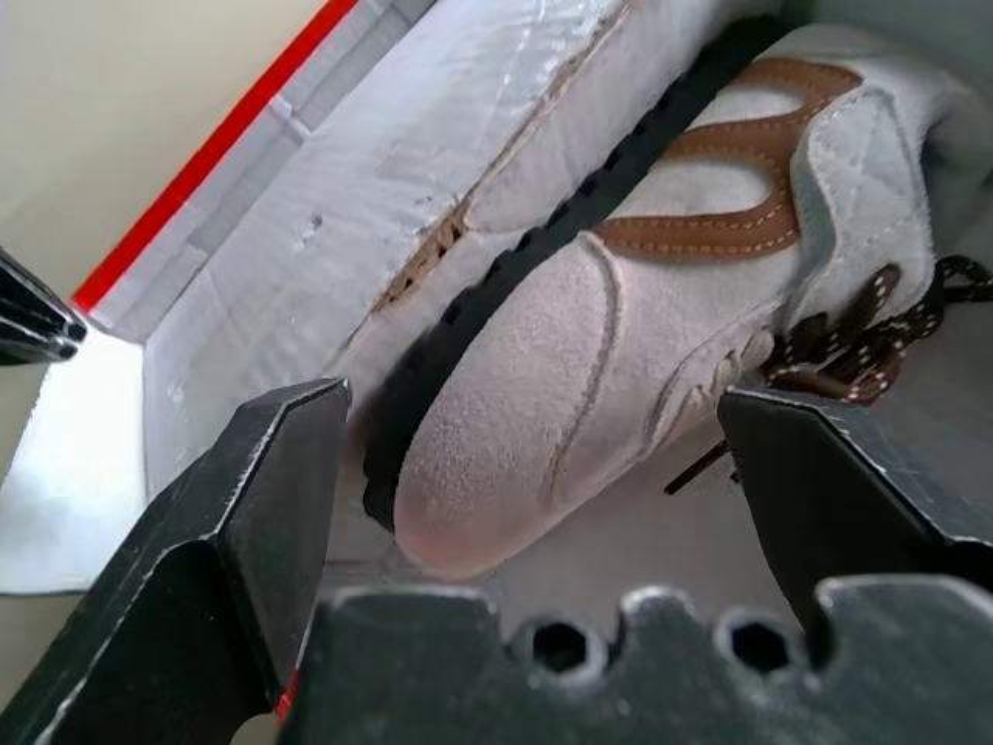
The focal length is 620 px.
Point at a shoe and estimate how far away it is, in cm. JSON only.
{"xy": [781, 216], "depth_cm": 11.5}
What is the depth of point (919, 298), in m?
0.123
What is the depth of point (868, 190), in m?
0.114
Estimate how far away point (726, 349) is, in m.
0.116
